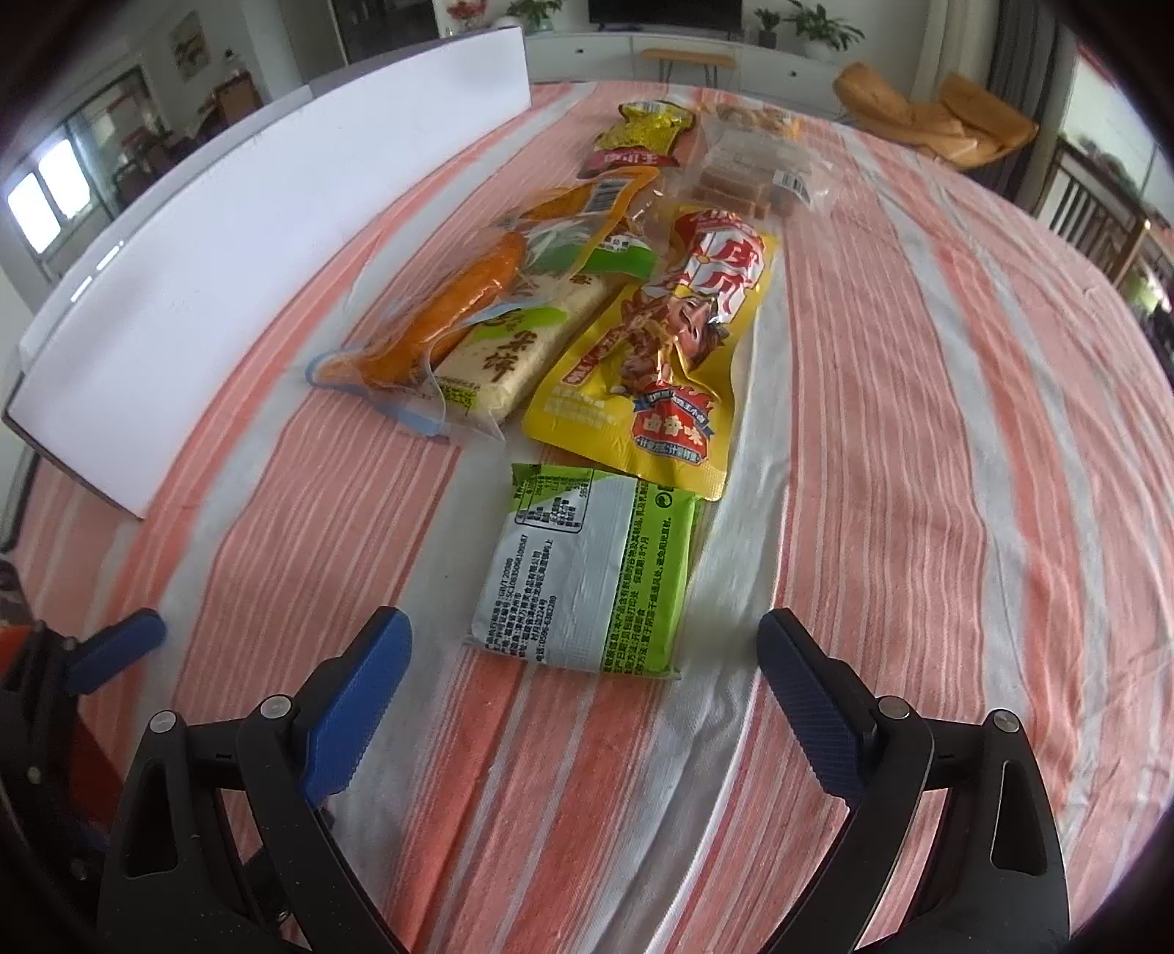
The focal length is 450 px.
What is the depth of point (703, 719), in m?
0.104
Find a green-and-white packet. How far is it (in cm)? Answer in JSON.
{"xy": [587, 572], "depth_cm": 11.3}
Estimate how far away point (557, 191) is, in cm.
20.5
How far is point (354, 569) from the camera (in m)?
0.131
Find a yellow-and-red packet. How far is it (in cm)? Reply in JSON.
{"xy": [660, 331], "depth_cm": 13.5}
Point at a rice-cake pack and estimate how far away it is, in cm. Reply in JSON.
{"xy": [513, 346], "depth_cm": 14.7}
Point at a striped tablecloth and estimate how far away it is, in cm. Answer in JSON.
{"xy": [916, 455], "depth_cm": 13.6}
